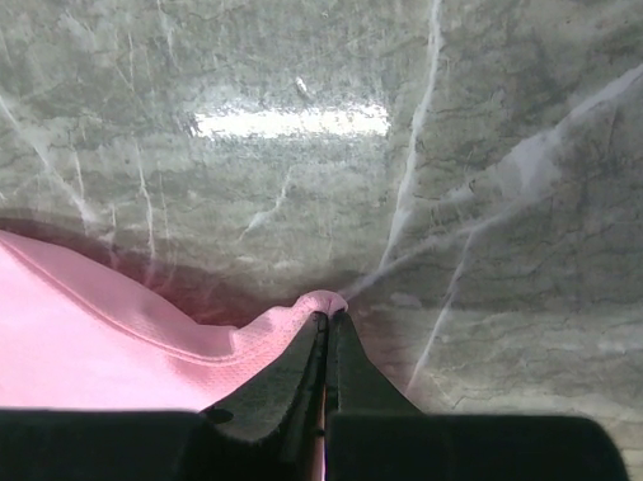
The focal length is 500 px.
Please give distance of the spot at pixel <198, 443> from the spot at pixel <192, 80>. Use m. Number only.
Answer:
0.111
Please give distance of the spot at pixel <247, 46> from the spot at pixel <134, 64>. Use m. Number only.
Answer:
0.033
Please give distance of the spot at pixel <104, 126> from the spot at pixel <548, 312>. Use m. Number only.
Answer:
0.136
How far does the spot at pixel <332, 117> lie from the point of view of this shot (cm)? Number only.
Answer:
12.2
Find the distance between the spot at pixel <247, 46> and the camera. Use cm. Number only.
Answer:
11.9
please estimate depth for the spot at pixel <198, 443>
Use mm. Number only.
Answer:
34
